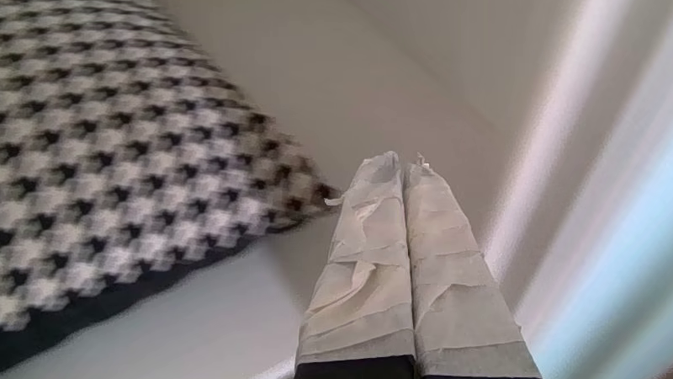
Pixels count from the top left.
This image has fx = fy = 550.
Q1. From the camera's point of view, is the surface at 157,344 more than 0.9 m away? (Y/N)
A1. N

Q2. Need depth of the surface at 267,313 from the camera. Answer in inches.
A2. 15.6 in

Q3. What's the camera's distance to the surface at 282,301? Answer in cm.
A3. 40.5 cm

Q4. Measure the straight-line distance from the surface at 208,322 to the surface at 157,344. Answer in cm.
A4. 3.6 cm

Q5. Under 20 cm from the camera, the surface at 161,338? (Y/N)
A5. N

